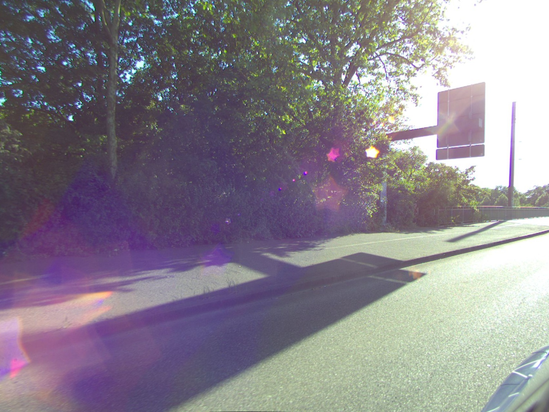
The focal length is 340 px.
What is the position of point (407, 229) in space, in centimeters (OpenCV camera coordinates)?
(619, 108, 1651)

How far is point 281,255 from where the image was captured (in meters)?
8.27

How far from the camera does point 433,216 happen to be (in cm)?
2168

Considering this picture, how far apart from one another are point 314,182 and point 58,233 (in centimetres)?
1053

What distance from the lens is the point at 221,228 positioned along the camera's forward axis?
1001 cm

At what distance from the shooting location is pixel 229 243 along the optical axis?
9901 millimetres

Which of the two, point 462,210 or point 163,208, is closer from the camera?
point 163,208

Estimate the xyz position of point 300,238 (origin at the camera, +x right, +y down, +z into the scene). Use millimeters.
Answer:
(841, 1058, 11594)

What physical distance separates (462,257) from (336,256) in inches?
163

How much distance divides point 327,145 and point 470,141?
6412 mm

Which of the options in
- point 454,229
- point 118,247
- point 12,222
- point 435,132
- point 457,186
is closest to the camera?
point 12,222

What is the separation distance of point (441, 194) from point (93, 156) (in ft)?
66.0

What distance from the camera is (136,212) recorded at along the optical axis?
836cm

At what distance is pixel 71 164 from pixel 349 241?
28.0 ft

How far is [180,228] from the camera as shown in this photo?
9.29 metres

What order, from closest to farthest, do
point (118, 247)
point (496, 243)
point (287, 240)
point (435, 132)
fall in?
point (118, 247)
point (287, 240)
point (496, 243)
point (435, 132)

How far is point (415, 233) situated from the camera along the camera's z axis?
1508 cm

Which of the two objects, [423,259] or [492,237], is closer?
[423,259]

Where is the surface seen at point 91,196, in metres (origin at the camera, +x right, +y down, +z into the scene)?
(-4.28, -0.22, 7.65)

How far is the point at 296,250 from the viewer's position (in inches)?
366

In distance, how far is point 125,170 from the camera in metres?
8.73

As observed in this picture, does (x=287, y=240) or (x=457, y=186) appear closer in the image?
(x=287, y=240)

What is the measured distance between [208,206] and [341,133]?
702 centimetres
